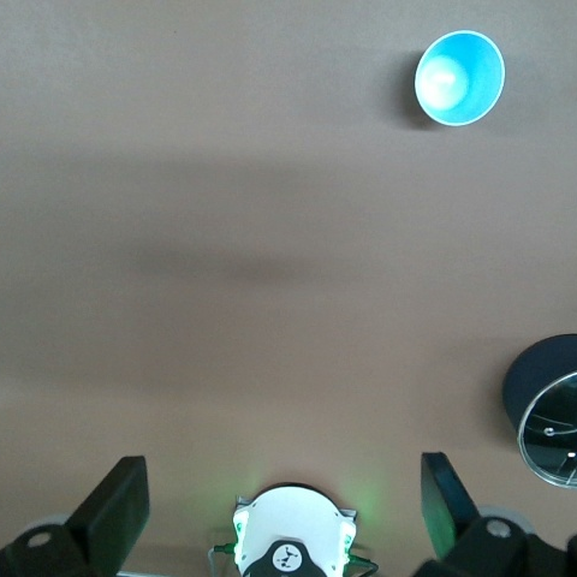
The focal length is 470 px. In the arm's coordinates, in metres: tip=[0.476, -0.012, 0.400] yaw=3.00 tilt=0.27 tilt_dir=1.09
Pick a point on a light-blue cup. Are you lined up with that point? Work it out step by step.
Light-blue cup: pixel (462, 71)
Where the gripper would land: (336, 214)
Gap right in the image ≈ 0.124 m
Gap up in the image ≈ 0.149 m
Image right, in the arm's axes = (cos(yaw), sin(yaw)) = (cos(3.00), sin(3.00)) = (-0.990, 0.141)
Image up, in the arm's axes = (-sin(yaw), cos(yaw)) = (-0.141, -0.990)
Move = gap right × image right + gap up × image up = 0.124 × (-0.990, 0.141) + 0.149 × (-0.141, -0.990) = (-0.144, -0.130) m
Goal = tip + move = (0.476, -0.012) + (-0.144, -0.130) = (0.332, -0.142) m
Length of the move = √((-0.144)² + (-0.130)²) = 0.194 m
Lined up (within 0.02 m)? 0.194 ≥ 0.02, so no
